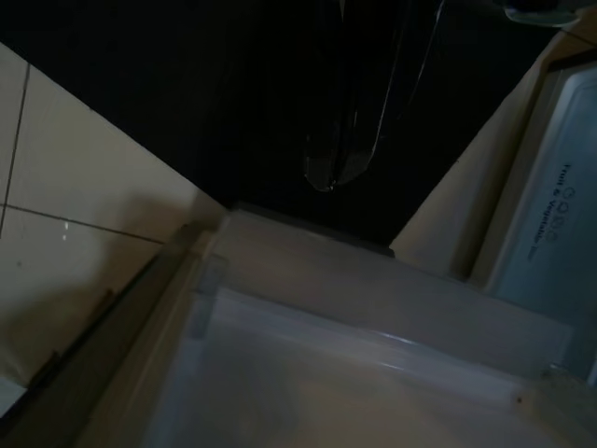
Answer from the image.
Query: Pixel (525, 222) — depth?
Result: 0.680 meters.
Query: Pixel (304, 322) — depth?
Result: 0.397 meters.
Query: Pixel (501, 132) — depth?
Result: 0.747 meters.
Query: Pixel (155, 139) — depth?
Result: 0.624 meters.
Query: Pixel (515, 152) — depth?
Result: 0.741 meters.
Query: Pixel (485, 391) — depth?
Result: 0.438 meters.
